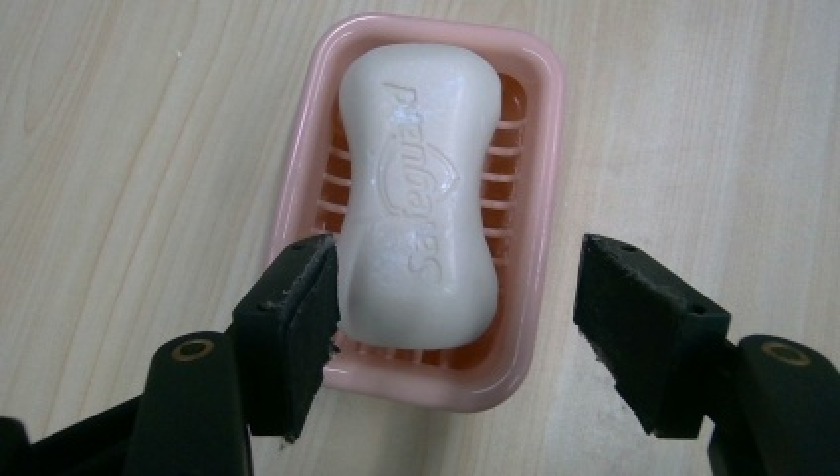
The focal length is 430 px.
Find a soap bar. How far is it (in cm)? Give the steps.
Location: (420, 88)
Endpoints: (416, 348), (420, 44)
Size in the image = √((420 − 416)² + (348 − 44)²) = 304 px
Physical size ≈ 8.7 cm
Distance from the camera = focal length × physical size ÷ size in the image = 430 × 8.7 ÷ 304 = 12.3 cm
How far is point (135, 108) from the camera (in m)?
0.176
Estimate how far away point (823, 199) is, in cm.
15.9
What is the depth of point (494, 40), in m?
0.138
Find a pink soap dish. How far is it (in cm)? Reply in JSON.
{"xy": [462, 379], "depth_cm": 12.8}
